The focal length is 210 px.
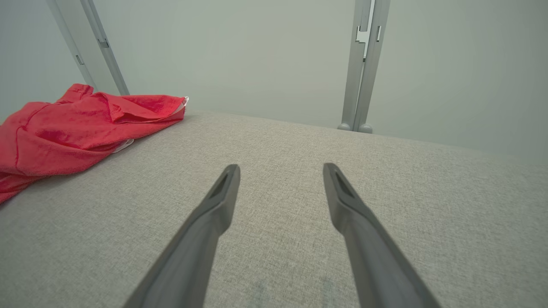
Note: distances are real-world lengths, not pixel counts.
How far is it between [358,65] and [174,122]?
18.38 inches

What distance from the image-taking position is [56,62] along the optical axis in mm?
717

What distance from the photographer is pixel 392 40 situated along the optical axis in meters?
0.493

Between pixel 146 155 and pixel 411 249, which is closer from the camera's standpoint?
pixel 411 249

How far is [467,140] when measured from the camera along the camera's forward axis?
1.745ft

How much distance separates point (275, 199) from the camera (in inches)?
8.48

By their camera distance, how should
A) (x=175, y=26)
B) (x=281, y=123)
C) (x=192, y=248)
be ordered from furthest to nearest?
(x=175, y=26), (x=281, y=123), (x=192, y=248)

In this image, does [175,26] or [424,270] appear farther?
[175,26]

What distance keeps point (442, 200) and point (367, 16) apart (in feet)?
1.527

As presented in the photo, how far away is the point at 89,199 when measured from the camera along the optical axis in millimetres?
235

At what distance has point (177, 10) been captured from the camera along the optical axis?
2.117ft

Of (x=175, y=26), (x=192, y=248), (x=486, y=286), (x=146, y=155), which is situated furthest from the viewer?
(x=175, y=26)

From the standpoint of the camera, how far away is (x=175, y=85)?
0.808 m

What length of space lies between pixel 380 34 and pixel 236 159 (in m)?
0.474

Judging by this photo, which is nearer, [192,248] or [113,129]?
[192,248]

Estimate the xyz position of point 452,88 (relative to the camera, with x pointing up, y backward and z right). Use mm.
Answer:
(155, -490, 428)

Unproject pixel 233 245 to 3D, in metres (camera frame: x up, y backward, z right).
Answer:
(-0.078, -0.177, -0.033)

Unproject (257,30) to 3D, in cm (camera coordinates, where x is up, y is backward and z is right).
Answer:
(34.6, -59.1, -4.7)

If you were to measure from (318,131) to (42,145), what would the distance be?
1.247ft

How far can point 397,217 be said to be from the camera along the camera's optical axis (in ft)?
0.628

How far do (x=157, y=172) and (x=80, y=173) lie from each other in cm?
11.5

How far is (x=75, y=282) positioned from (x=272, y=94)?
61.4 centimetres

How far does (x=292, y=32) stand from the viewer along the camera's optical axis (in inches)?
22.03
